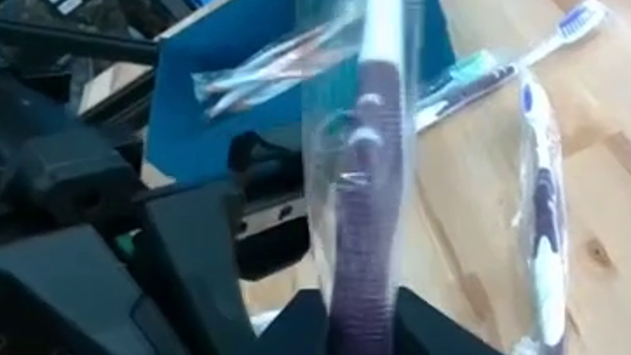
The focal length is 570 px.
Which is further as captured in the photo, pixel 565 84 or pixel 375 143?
pixel 565 84

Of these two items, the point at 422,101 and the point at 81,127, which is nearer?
the point at 81,127

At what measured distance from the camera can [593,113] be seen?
347 mm

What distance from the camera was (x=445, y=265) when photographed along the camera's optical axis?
13.15 inches

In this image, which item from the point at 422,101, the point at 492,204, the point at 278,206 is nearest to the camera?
the point at 278,206

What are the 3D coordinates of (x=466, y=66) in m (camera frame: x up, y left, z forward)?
(0.077, -0.106, 0.409)

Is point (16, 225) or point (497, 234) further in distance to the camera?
point (497, 234)

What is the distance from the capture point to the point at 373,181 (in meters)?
0.095

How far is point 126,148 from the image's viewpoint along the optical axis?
0.496 ft

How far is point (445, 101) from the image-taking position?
0.406 metres

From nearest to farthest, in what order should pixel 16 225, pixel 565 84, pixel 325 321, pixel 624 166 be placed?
pixel 325 321
pixel 16 225
pixel 624 166
pixel 565 84

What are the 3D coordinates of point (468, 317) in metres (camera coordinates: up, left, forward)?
(-0.077, -0.083, 0.307)

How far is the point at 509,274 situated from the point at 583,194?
6.1 centimetres

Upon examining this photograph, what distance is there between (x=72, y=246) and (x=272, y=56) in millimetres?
436

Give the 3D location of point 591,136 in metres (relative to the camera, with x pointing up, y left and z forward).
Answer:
(0.024, -0.163, 0.338)

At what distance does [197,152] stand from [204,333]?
33.5 centimetres

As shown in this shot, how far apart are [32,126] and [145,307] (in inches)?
2.51

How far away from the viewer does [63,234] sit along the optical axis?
113mm

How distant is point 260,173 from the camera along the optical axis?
176mm

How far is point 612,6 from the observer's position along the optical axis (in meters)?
0.393

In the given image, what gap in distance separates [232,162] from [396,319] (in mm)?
101

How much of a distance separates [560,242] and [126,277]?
25.1cm

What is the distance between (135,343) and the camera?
0.105 metres
